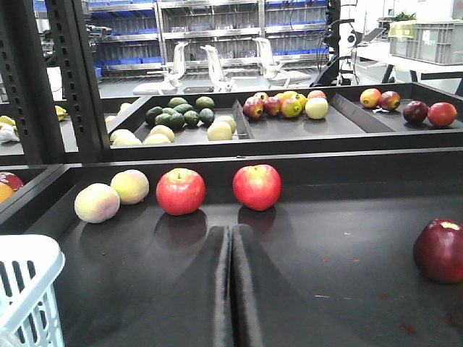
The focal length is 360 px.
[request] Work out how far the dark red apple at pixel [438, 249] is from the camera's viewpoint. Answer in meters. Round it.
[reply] Seen from the camera, the dark red apple at pixel [438, 249] lies at a depth of 0.48 m.
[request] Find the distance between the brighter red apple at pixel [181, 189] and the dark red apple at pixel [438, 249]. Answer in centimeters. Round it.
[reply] The distance of the brighter red apple at pixel [181, 189] from the dark red apple at pixel [438, 249] is about 43 cm.
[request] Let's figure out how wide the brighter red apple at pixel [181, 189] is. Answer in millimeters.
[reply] The brighter red apple at pixel [181, 189] is approximately 97 mm in width.
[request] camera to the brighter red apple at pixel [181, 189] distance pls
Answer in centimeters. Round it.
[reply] The estimated depth of the brighter red apple at pixel [181, 189] from the camera is 69 cm.
